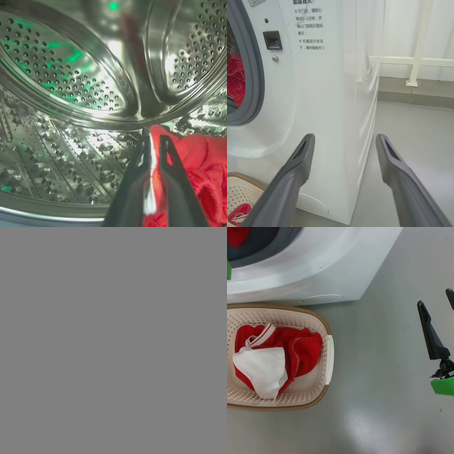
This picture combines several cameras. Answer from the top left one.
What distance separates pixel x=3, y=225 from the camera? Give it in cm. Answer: 18.0cm
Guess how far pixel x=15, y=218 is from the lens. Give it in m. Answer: 0.188m
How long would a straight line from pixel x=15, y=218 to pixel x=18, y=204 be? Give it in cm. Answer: 1.3cm
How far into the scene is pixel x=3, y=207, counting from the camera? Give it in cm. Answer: 19.2cm
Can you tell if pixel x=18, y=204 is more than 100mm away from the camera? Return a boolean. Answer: true
